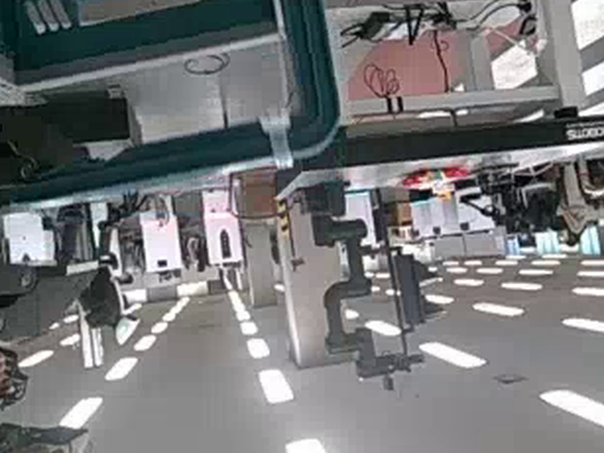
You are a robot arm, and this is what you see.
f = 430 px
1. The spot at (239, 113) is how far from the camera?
About 126.6 in
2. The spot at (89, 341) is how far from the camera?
About 92.9 in
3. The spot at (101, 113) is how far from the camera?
About 92.1 in
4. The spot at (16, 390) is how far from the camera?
About 39.6 in
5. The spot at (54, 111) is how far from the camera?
About 90.8 in
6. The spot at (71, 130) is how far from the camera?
About 90.6 in
